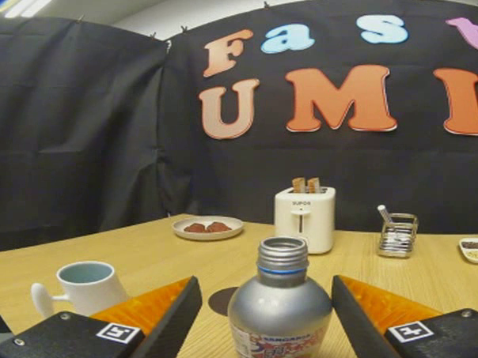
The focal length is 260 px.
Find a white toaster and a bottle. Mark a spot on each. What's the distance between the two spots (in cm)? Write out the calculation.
White toaster: at (304, 210), depth ≈ 53.0 cm
Bottle: at (279, 305), depth ≈ 13.5 cm
Gap across the image ≈ 8.4 cm
Depth gap = 53.0 - 13.5 = 39.5 cm
Straight-line distance = √(gap across the image² + depth gap²) = √(8.4² + 39.5²) = 40.4 cm
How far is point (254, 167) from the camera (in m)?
0.994
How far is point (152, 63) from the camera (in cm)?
105.4
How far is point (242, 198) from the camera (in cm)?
104.5
